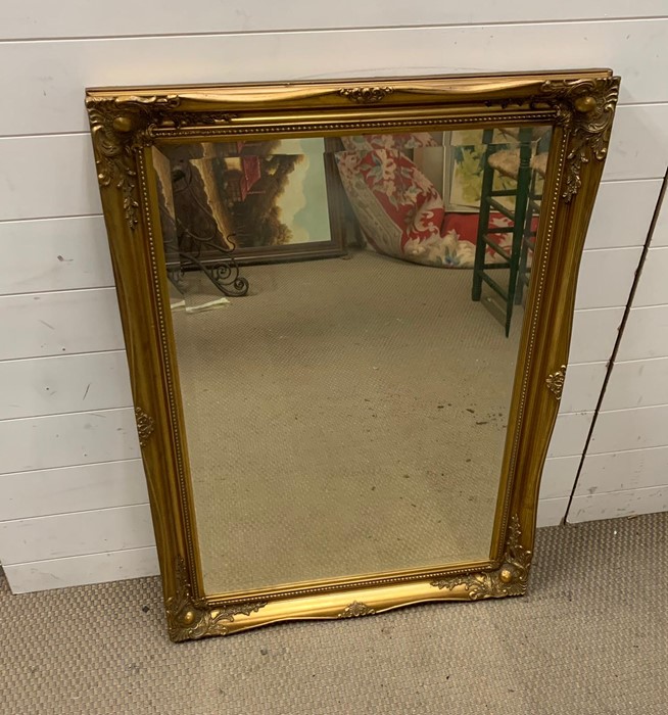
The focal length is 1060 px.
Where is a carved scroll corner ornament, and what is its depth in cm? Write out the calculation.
Pixel: (124, 142)
Edge pixels: (127, 96), (128, 227)
Apparent size = √((128 - 127)² + (227 - 96)²) = 131 px
True size ≈ 19.1 cm
Distance from the camera = focal length × true size / apparent size = 1060 × 19.1 / 131 = 154.5 cm
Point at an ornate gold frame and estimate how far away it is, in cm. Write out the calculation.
Pixel: (306, 118)
Edge pixels: (237, 629), (425, 78)
Apparent size = √((425 - 237)² + (629 - 78)²) = 582 px
True size ≈ 92.9 cm
Distance from the camera = focal length × true size / apparent size = 1060 × 92.9 / 582 = 169.2 cm
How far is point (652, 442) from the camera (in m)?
2.183
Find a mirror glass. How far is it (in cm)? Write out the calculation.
Pixel: (349, 343)
Edge pixels: (313, 580), (378, 135)
Apparent size = √((378 - 313)² + (580 - 135)²) = 450 px
True size ≈ 76.3 cm
Distance from the camera = focal length × true size / apparent size = 1060 × 76.3 / 450 = 179.7 cm
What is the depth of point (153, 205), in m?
1.619
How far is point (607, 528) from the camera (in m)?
2.259
